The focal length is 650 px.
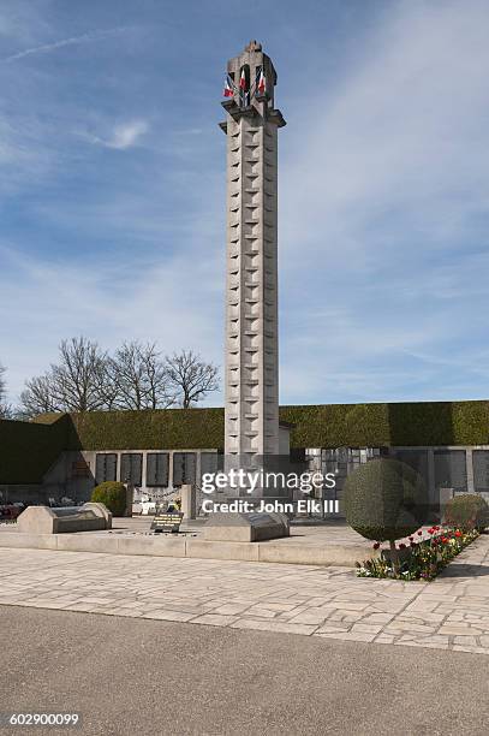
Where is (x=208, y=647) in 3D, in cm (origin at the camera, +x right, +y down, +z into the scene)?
(-41, 319, 746)

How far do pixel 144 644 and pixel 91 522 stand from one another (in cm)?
1454

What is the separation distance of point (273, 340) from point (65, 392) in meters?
34.4

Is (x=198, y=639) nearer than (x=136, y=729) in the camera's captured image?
No

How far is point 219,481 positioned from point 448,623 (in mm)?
17976

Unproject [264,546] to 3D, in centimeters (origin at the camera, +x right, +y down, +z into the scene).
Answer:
(47, 410, 1501)

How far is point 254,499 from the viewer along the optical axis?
951 inches

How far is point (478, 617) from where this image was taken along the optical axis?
891 centimetres

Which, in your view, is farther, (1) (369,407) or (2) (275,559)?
(1) (369,407)

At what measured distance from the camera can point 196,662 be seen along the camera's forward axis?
6.97 metres

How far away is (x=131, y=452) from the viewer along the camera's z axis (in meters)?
35.7

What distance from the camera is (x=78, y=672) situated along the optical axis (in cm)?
666

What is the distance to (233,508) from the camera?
23.4 meters

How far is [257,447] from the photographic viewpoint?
81.8ft

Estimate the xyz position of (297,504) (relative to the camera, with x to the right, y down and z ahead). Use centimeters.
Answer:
(247, 637, 3055)

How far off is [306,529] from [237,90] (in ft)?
58.3

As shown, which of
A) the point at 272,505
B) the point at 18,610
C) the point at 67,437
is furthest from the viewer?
the point at 67,437

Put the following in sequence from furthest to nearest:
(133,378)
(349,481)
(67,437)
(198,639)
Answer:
(133,378) → (67,437) → (349,481) → (198,639)

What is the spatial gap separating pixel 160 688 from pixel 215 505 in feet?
61.4

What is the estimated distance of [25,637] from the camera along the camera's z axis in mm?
7988

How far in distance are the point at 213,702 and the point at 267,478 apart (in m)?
19.1

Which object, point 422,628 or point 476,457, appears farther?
point 476,457

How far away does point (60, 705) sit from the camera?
5750 mm
